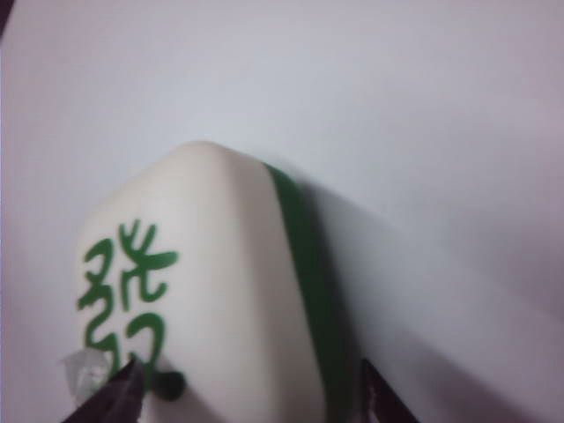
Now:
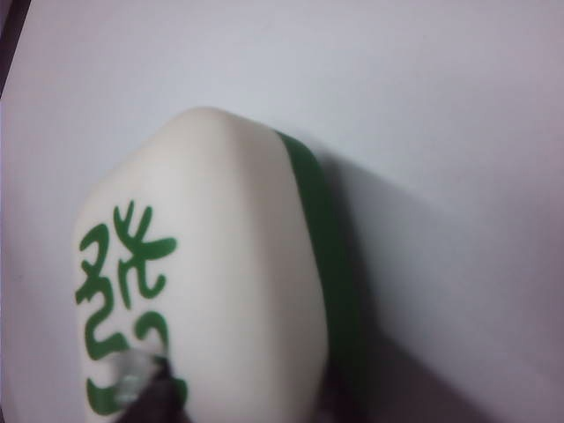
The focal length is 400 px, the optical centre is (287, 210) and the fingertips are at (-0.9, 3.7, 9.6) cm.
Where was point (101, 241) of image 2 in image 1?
[106, 253]
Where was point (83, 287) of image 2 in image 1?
[85, 295]
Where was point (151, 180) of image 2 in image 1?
[154, 201]
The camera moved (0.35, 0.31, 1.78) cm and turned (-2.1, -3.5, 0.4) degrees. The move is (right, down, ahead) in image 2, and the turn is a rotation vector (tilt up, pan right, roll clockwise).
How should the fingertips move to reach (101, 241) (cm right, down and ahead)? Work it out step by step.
In image 1: (106, 253)
Lens distortion: small
Corrected for the turn = (106, 253) rotated by (2.1, 3.5, -0.4) degrees = (135, 238)
Disparity in x = 135 - 101 = 34 px
Pixels from centre = 135 - 287 = -152 px
Depth = (focal length × move right - pixels from centre × move ahead) / disparity = (400 × 0.35 - (-152) × 1.78) / 34 = (140 - (-270.56)) / 34 = 410.56 / 34 = 12.1 cm
Right of the camera = (x - centre x) × depth / focal length = (101 - 287) × 12.1 / 400 = -5.6 cm
Down from the camera = (y - centre y) × depth / focal length = (241 - 210) × 12.1 / 400 = 0.9 cm
From the fingertips = (right, down, depth) - fingertips = (-5.6, 0.9, 12.1) - (-0.9, 3.7, 9.6) = (-4.7, -2.8, 2.5) cm
If I closed now, would that point be between the fingertips? no
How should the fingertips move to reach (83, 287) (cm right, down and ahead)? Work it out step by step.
In image 1: (85, 295)
Lens distortion: small
Corrected for the turn = (85, 295) rotated by (2.1, 3.5, -0.4) degrees = (117, 279)
Disparity in x = 117 - 83 = 34 px
Pixels from centre = 117 - 287 = -170 px
Depth = (focal length × move right - pixels from centre × move ahead) / disparity = (400 × 0.35 - (-170) × 1.78) / 34 = (140 - (-302.6)) / 34 = 442.6 / 34 = 13.0 cm
Right of the camera = (x - centre x) × depth / focal length = (83 - 287) × 13.0 / 400 = -6.6 cm
Down from the camera = (y - centre y) × depth / focal length = (287 - 210) × 13.0 / 400 = 2.5 cm
From the fingertips = (right, down, depth) - fingertips = (-6.6, 2.5, 13.0) - (-0.9, 3.7, 9.6) = (-5.7, -1.2, 3.4) cm
If I closed now, would that point be between the fingertips? no
